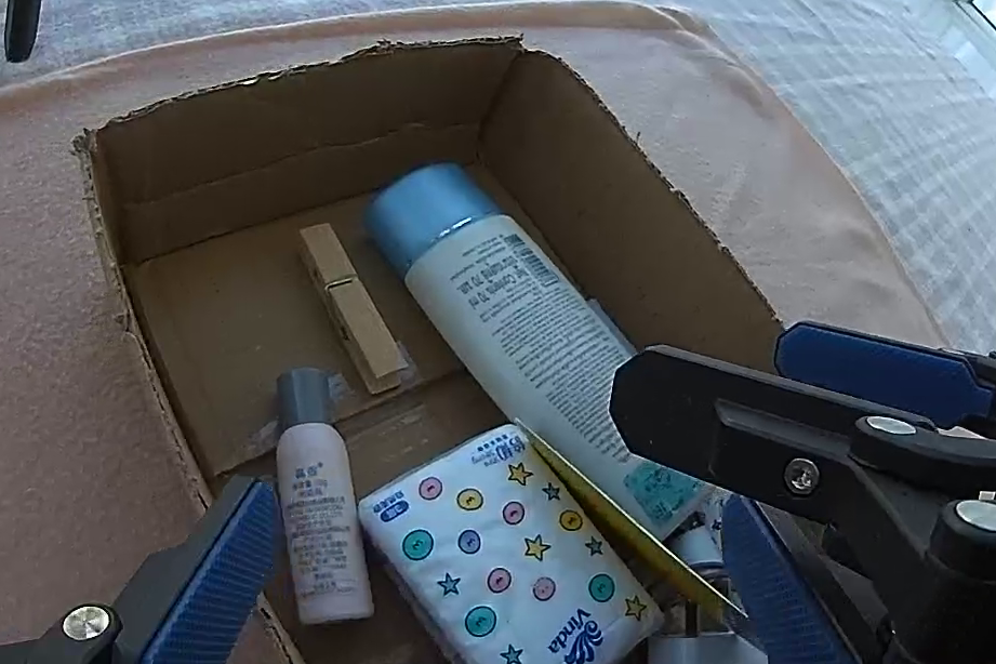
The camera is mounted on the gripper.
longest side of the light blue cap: 3.9 cm
